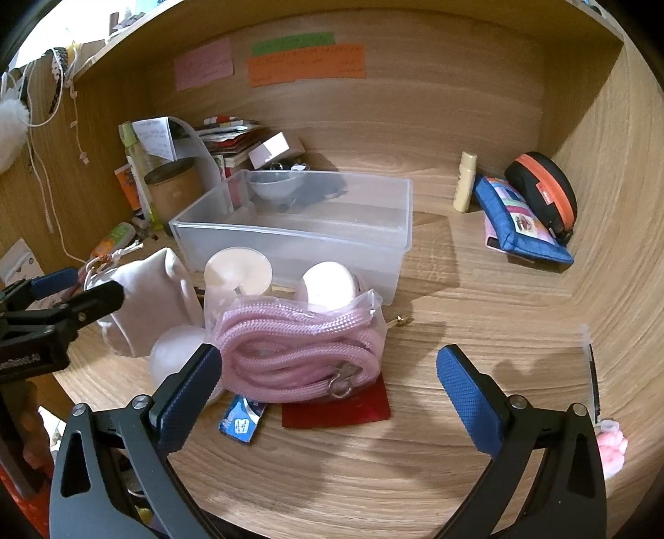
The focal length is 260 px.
Operator: What is the distance between the camera and the desk at (415, 435)?
Robot: 14.9 cm
Operator: Could you estimate how far the surface at (396, 400) is from the camera?
Robot: 17.3 cm
Operator: farther from camera: the surface at (247, 144) than the blue pencil case at (518, 224)? Reply YES or NO.
Robot: YES
